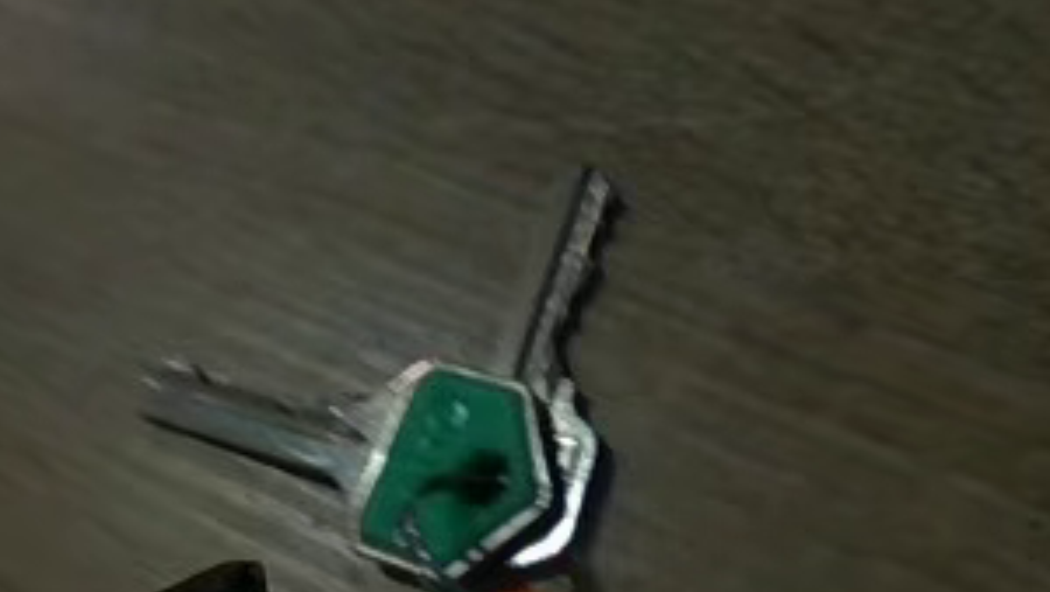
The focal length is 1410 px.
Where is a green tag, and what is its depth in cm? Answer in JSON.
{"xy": [460, 485], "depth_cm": 14.5}
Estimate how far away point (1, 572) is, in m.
0.163
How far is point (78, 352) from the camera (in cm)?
17.3
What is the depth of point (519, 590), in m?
0.144
